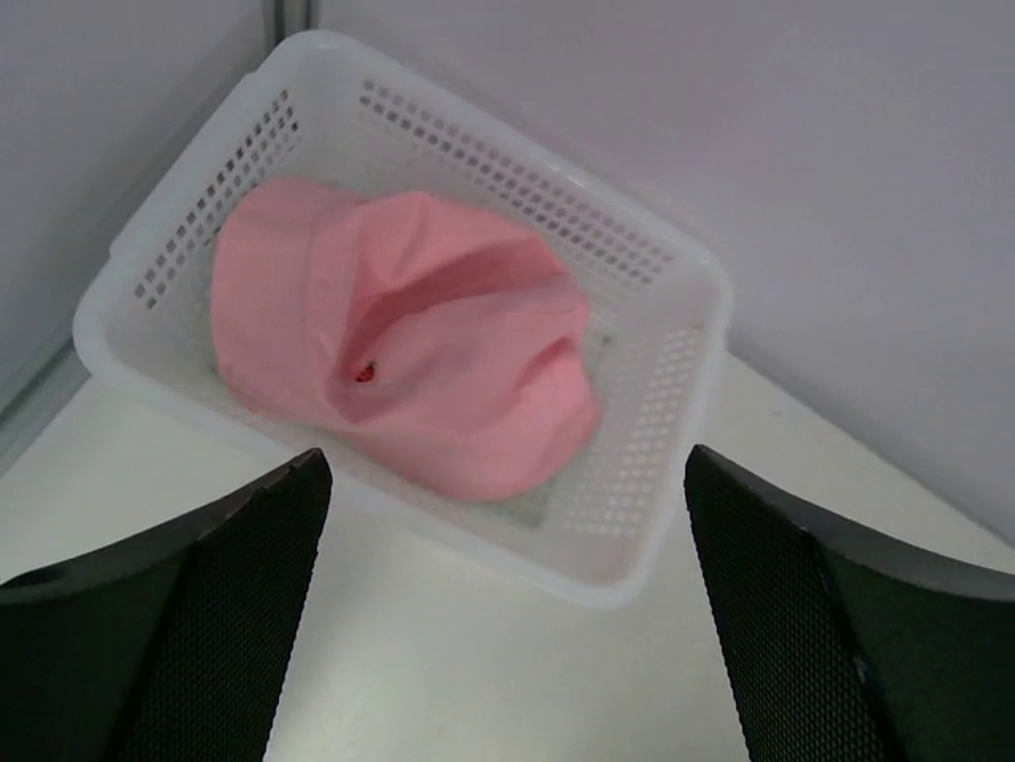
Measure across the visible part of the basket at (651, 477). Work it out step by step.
True size ≈ 35.1 cm
Opposite edges: (162, 181), (695, 434)
Size in pixels = √((695 - 162)² + (434 - 181)²) = 590 px
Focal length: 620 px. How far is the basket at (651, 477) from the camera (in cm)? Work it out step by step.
Distance from the camera = focal length × true size / size in pixels = 620 × 35.1 / 590 = 36.9 cm
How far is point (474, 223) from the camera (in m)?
0.418
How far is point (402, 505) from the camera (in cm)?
33.5
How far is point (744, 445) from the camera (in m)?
0.534
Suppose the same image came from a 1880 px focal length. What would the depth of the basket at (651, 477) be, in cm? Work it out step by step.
Distance from the camera = focal length × true size / size in pixels = 1880 × 35.1 / 590 = 111.8 cm
